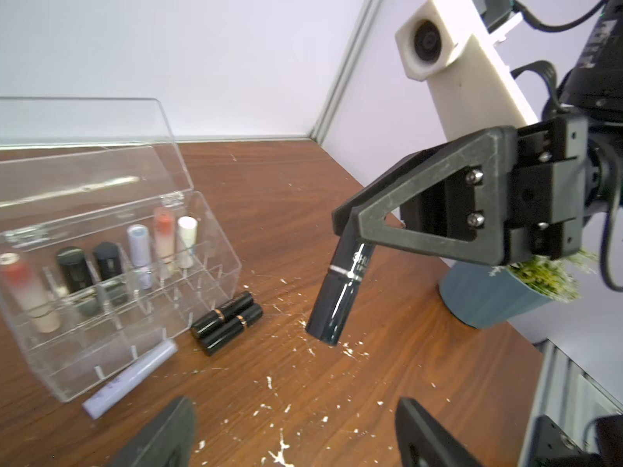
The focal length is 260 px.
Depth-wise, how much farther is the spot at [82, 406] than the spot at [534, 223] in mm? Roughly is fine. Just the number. 60
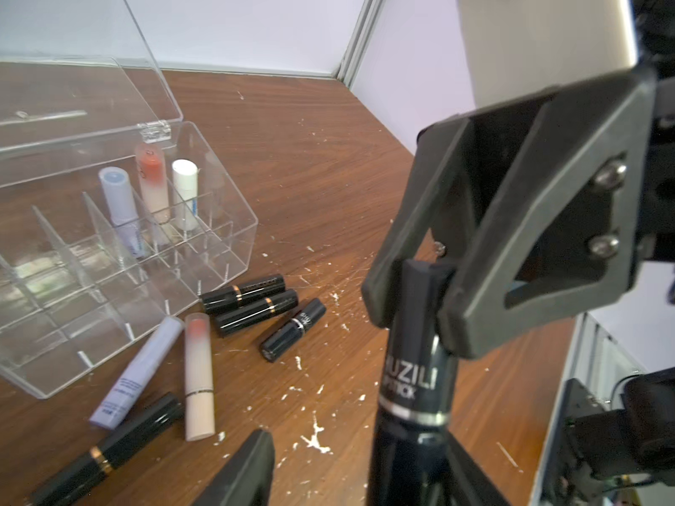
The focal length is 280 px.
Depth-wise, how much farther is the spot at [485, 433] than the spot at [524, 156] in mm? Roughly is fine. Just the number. 226
